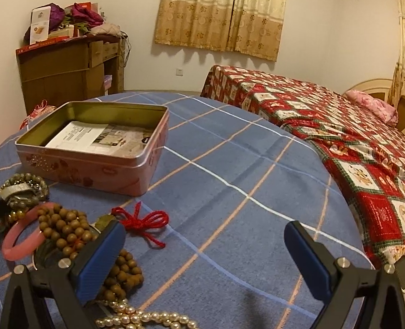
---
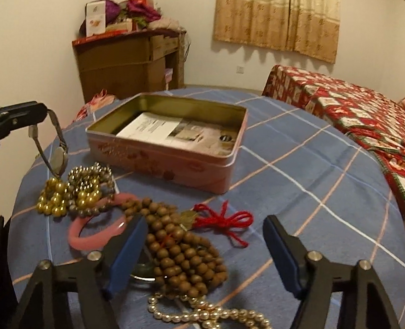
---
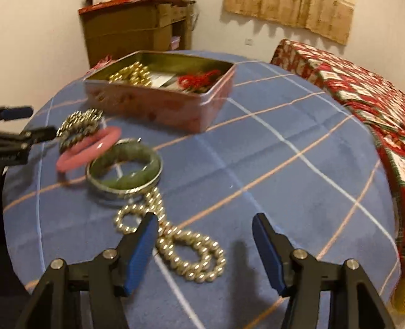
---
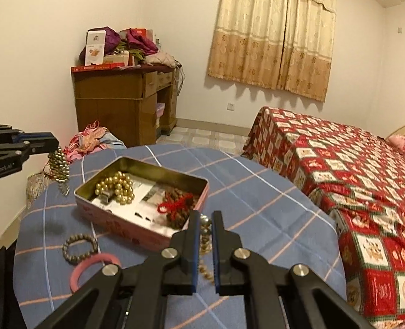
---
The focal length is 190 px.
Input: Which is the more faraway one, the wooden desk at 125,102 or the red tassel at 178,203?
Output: The wooden desk.
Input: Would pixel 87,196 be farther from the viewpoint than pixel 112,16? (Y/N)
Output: N.
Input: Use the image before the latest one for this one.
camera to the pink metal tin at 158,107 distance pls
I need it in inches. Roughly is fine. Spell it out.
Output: Eight inches.
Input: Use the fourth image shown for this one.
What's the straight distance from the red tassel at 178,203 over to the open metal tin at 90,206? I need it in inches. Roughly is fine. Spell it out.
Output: Six inches.
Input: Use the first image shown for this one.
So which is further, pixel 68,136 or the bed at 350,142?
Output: The bed at 350,142.
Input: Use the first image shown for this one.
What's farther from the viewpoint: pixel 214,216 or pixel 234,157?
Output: Pixel 234,157.
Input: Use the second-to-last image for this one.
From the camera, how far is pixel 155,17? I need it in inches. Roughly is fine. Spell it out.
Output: Thirty-six inches.
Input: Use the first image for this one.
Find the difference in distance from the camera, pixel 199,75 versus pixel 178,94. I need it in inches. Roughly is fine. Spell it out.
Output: Sixty-eight inches.
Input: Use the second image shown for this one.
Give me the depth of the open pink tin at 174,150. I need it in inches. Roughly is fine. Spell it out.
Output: Seven inches.
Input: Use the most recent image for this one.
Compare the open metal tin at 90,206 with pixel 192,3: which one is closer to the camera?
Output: The open metal tin at 90,206.
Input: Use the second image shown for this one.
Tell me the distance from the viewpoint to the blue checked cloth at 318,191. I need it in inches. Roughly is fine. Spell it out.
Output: Eight inches.
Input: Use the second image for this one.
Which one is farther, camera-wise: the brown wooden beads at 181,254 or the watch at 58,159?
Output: The watch.
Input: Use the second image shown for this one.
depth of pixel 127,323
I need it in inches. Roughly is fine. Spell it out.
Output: Four inches.
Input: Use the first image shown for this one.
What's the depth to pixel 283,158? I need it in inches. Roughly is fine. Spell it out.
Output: Eleven inches.
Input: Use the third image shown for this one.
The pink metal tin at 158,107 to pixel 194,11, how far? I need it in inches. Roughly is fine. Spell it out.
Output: Eighty-seven inches.
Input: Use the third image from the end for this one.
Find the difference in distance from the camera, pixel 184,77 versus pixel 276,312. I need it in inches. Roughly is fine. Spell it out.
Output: Eighty-three inches.
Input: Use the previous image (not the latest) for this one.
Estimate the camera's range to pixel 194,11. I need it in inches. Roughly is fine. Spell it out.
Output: Sixty-six inches.
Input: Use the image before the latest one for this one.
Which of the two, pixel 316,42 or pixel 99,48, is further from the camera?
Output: Pixel 316,42.
